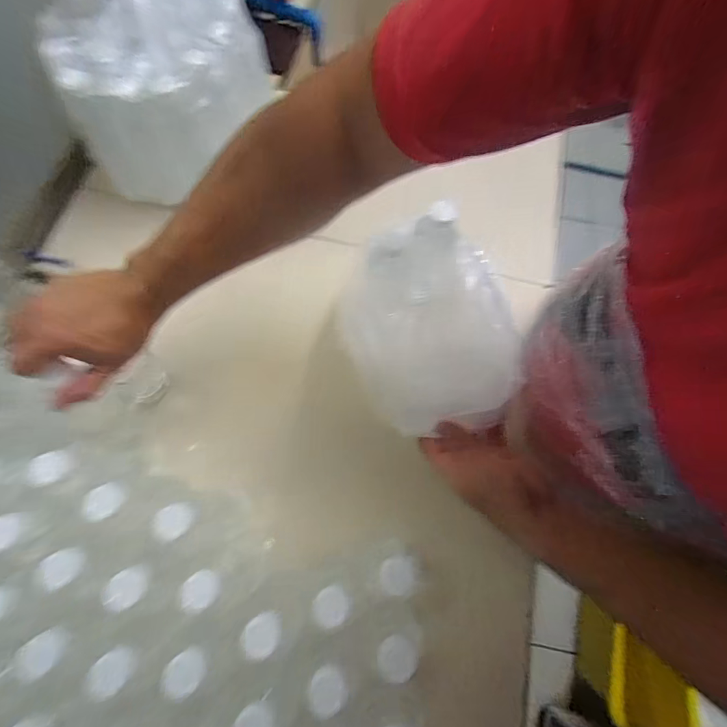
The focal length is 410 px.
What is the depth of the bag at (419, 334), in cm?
48.4
